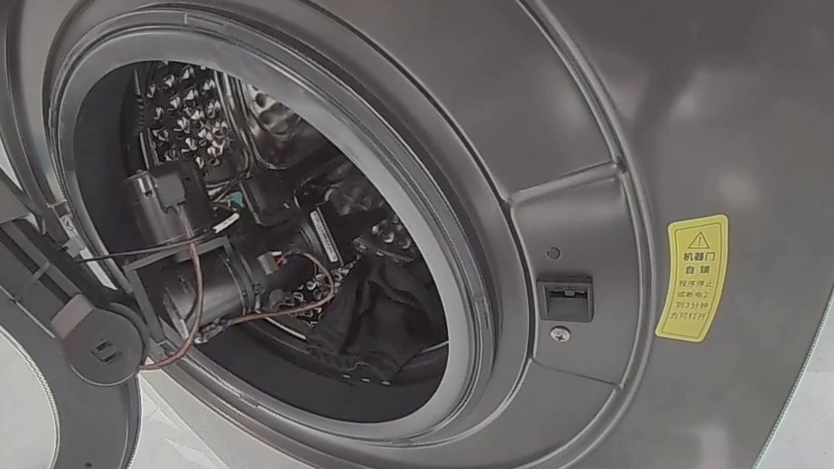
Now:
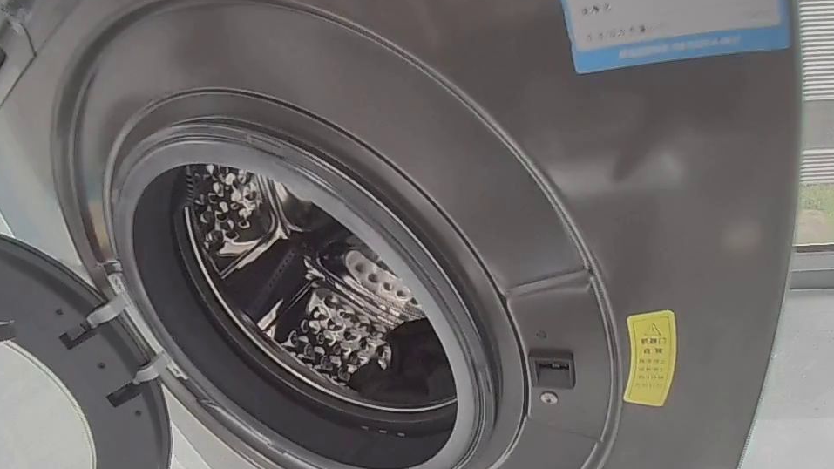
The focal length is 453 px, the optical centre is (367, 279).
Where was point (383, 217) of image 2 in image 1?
[359, 112]
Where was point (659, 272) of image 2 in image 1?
[709, 162]
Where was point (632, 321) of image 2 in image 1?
[674, 230]
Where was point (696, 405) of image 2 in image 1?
[742, 341]
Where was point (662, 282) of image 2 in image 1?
[713, 176]
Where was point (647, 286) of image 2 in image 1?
[693, 183]
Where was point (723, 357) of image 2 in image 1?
[781, 280]
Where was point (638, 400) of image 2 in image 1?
[673, 334]
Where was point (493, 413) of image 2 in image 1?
[492, 354]
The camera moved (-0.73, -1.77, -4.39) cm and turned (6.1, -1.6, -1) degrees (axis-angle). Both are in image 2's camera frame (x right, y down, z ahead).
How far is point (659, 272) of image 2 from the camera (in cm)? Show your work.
In image 1: (709, 162)
Lens distortion: too large to triangulate
Depth ≈ 15.2 cm
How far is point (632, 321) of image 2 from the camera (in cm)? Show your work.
In image 1: (674, 230)
Lens distortion: too large to triangulate
Depth ≈ 16.9 cm
